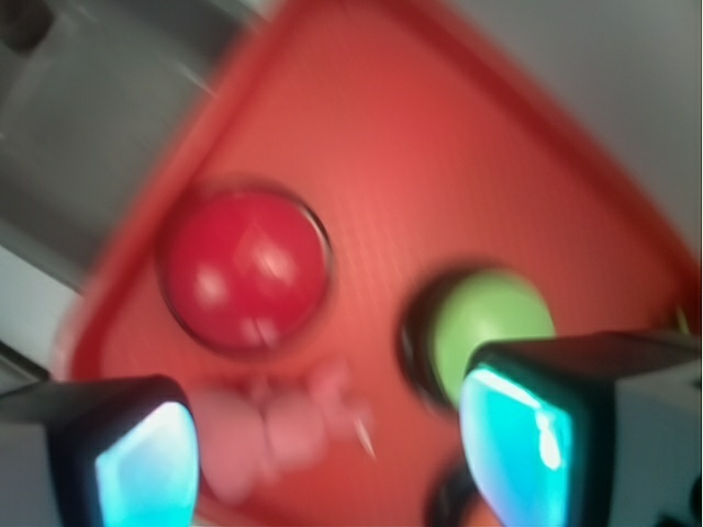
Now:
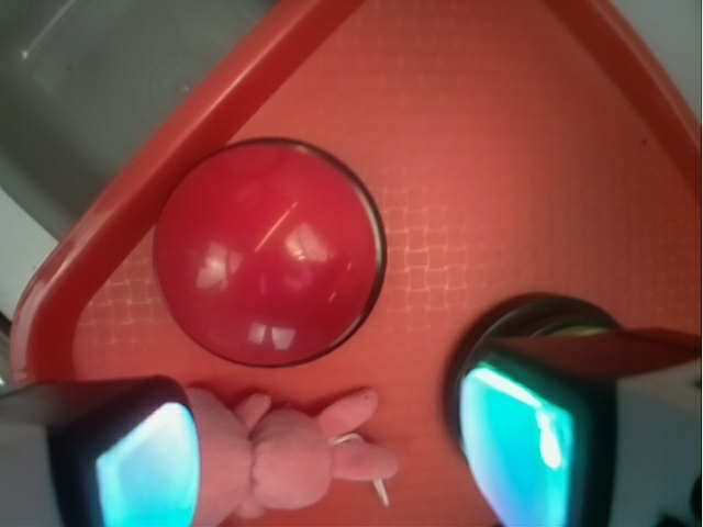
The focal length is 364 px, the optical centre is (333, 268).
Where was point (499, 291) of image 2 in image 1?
[422, 265]
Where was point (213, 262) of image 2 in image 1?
[208, 278]
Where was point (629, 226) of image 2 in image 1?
[512, 200]
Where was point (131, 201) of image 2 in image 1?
[132, 244]
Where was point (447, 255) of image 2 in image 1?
[379, 245]
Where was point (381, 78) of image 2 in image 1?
[306, 122]
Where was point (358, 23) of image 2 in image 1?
[282, 83]
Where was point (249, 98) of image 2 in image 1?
[210, 153]
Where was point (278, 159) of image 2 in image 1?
[242, 197]
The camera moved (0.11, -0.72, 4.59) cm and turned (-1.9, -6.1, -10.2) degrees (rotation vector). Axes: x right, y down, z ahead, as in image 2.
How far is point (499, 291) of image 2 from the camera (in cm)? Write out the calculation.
Match in image 1: (422, 265)
Lens distortion: small
Corrected for the turn = (422, 265) rotated by (1.9, 6.1, 10.2) degrees = (464, 273)
Disparity in x = 464 − 499 = -35 px
Pixels from centre = 464 − 333 = 131 px
Depth = (focal length × move right − pixels from centre × move ahead) ÷ disparity = (364 × 0.11 − 131 × 4.59) ÷ (-35) = (40.04 − 601.29) ÷ (-35) = -561.25 ÷ (-35) = 16.0 cm
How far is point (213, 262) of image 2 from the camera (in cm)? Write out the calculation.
Match in image 1: (208, 278)
Lens distortion: small
Corrected for the turn = (208, 278) rotated by (1.9, 6.1, 10.2) degrees = (251, 248)
Disparity in x = 251 − 213 = 38 px
Pixels from centre = 251 − 333 = -82 px
Depth = (focal length × move right − pixels from centre × move ahead) ÷ disparity = (364 × 0.11 − (-82) × 4.59) ÷ 38 = (40.04 − (-376.38)) ÷ 38 = 416.42 ÷ 38 = 11.0 cm
